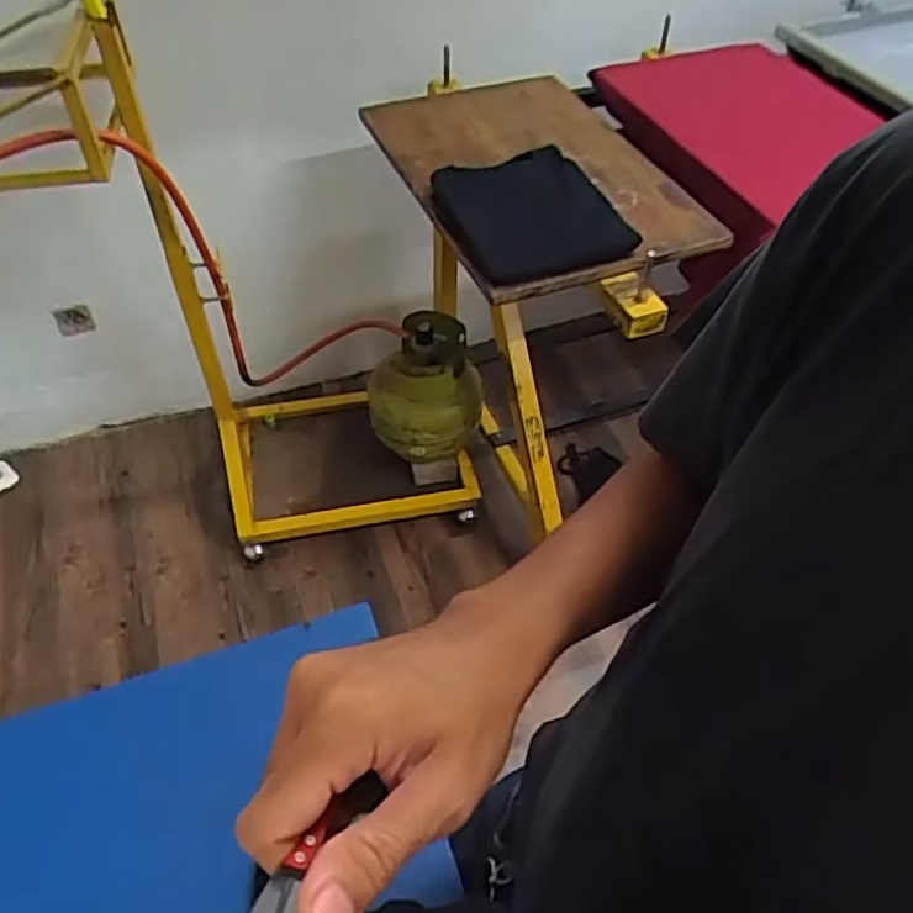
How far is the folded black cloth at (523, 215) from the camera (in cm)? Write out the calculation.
Edges: (431, 175), (641, 240)
True span: about 32.8 cm
Span in the image = sqrt((641 - 431)^2 + (240 - 175)^2) = 220 px
Focal length: about 770 px
Depth = focal length * true span / span in the image = 770 * 32.8 / 220 = 114.8 cm
